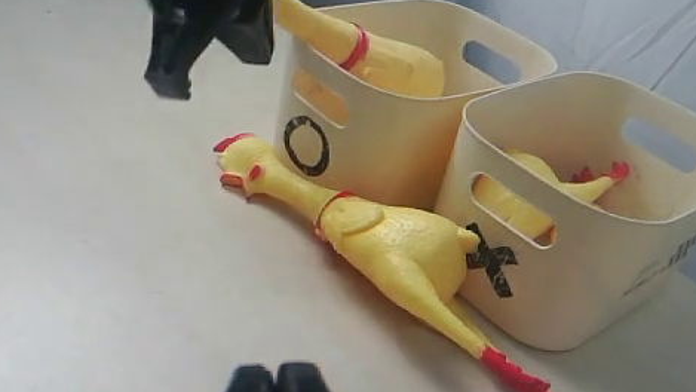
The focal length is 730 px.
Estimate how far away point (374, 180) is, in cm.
63.4
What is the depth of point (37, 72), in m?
0.80
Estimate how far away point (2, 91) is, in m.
0.76
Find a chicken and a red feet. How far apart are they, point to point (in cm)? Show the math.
Chicken: pixel (411, 251), depth ≈ 54.0 cm
Red feet: pixel (530, 386), depth ≈ 49.1 cm
Difference in the image plane ≈ 11.2 cm
Depth difference = 54.0 − 49.1 = 4.9 cm
Distance = √(difference in the image plane² + depth difference²) = √(11.2² + 4.9²) = 12.2 cm
